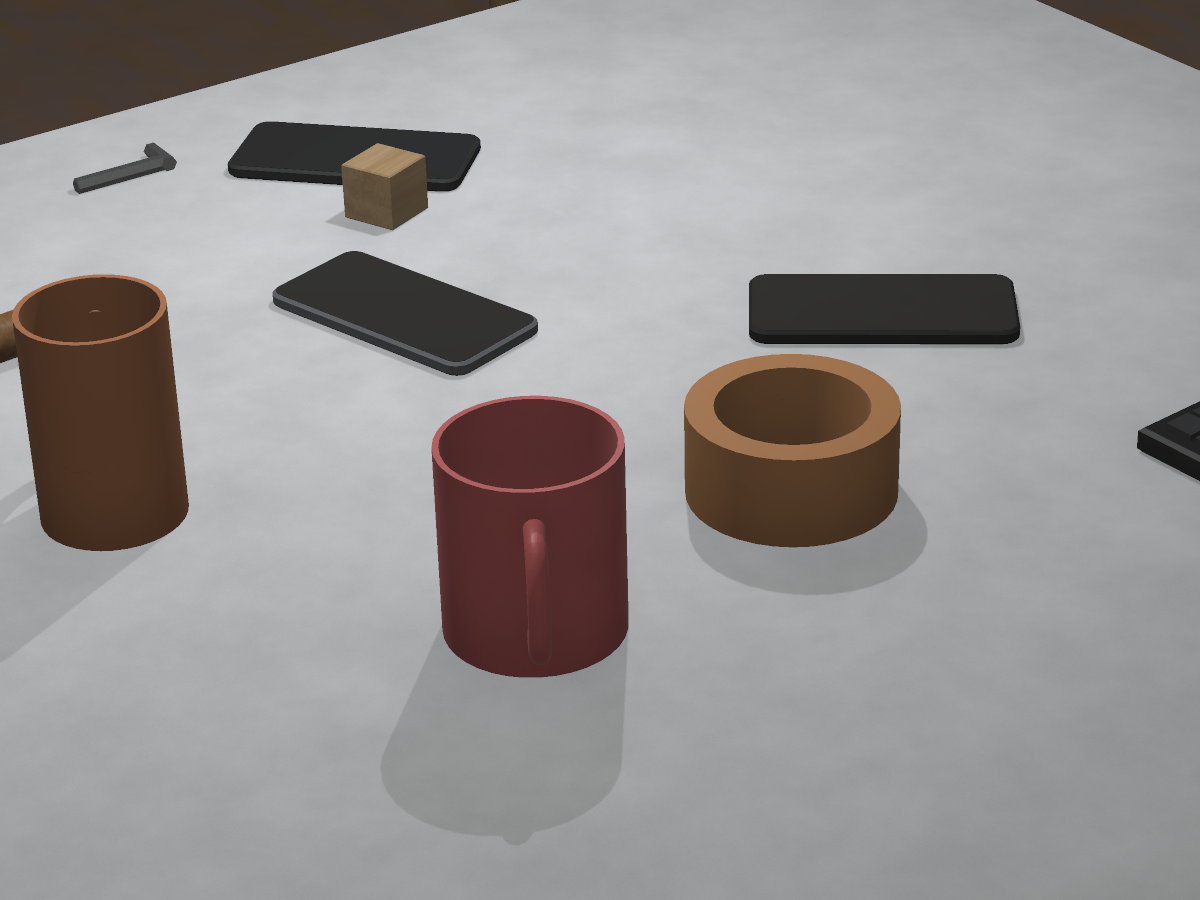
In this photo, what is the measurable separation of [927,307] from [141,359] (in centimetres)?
44.9

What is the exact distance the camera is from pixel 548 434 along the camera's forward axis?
134.2 cm

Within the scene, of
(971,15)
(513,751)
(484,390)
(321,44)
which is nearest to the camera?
(513,751)

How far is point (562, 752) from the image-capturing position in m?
1.26

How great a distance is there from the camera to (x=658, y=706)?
1.29 meters

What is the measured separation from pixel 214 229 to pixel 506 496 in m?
0.51

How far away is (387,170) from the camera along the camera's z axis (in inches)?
66.76

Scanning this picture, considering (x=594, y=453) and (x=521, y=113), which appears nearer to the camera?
(x=594, y=453)

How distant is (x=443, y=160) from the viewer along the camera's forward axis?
177.0 centimetres

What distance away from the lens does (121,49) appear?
12.085ft

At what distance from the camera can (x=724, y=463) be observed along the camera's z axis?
1.39m

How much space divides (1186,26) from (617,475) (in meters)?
2.54

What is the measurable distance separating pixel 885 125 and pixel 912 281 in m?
0.23

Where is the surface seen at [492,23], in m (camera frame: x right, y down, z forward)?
(-0.072, -0.286, 1.978)

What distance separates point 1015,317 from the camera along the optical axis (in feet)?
5.18

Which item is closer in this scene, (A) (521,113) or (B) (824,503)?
(B) (824,503)

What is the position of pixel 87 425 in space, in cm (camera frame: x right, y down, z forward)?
(-23.9, -1.1, 137.7)

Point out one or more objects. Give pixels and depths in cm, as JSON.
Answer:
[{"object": "mug", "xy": [531, 546], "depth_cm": 125.2}, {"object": "hex key", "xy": [128, 170], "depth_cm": 177.1}]
